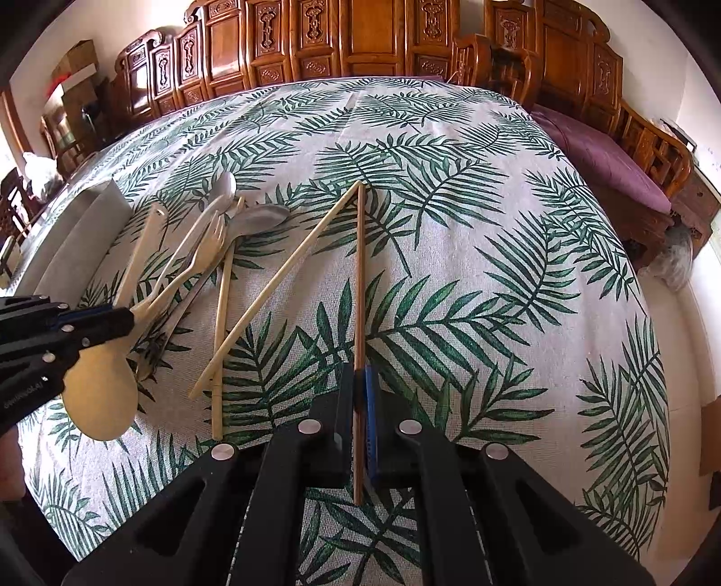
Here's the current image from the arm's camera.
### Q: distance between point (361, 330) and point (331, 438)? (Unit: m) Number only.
0.070

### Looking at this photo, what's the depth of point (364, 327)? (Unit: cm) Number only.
14.5

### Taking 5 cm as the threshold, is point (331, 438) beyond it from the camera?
yes

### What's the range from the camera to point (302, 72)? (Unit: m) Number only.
0.881

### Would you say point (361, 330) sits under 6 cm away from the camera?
no

